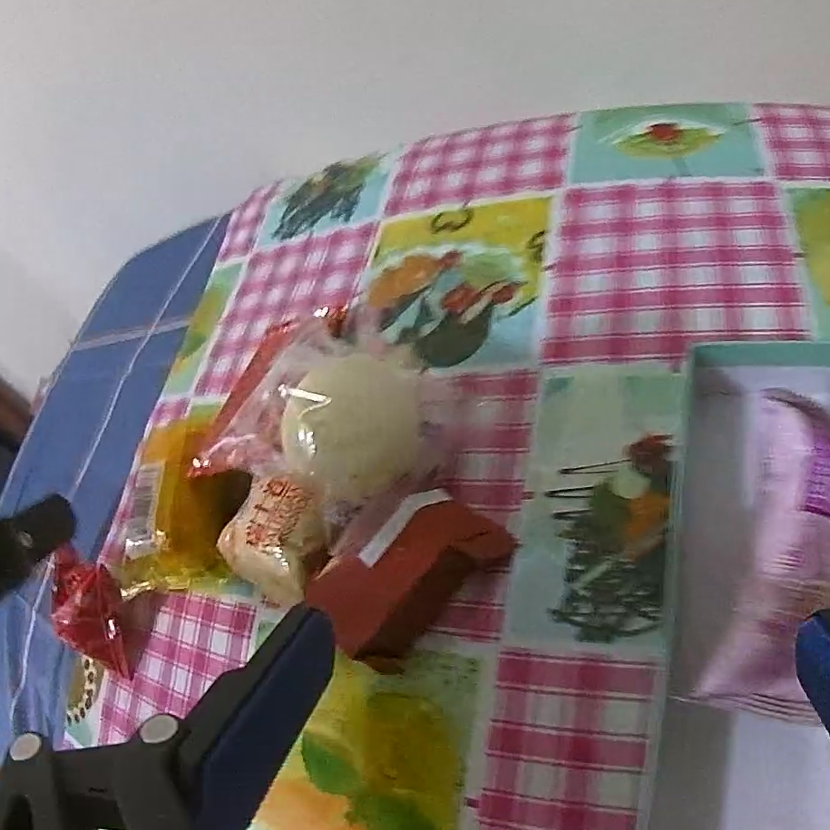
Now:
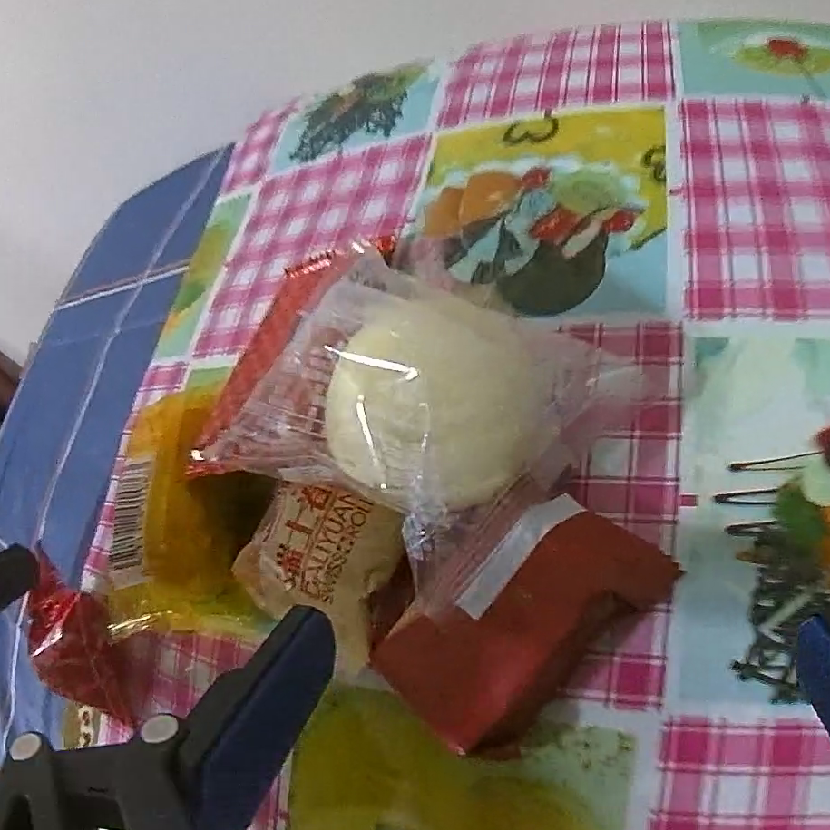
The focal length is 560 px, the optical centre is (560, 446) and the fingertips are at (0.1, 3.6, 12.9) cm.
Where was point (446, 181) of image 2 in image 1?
[387, 262]
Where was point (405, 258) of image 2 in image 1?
[352, 323]
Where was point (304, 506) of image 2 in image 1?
[267, 495]
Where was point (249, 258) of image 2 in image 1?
[239, 318]
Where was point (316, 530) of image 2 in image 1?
[274, 510]
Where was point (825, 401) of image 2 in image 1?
[640, 422]
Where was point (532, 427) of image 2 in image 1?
[408, 441]
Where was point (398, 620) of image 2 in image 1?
[321, 570]
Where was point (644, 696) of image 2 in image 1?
[488, 632]
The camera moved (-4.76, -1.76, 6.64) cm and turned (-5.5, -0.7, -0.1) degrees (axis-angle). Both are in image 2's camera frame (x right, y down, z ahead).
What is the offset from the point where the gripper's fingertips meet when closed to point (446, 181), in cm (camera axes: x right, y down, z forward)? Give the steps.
In image 1: (387, 262)
Lens distortion: too large to triangulate
Depth by eye ~ 23.5 cm
Right of the camera ~ -5.3 cm
Down from the camera ~ -12.3 cm
Offset = (right, down, depth) - fingertips = (-5.3, -12.3, 23.5) - (0.1, 3.6, 12.9) = (-5.4, -15.9, 10.6) cm
Between the fingers? no
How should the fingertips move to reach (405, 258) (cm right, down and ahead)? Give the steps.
In image 1: (352, 323)
Lens distortion: too large to triangulate
Depth by eye ~ 22.3 cm
Right of the camera ~ -6.6 cm
Down from the camera ~ -8.1 cm
Offset = (right, down, depth) - fingertips = (-6.6, -8.1, 22.3) - (0.1, 3.6, 12.9) = (-6.7, -11.7, 9.4) cm
Between the fingers? no
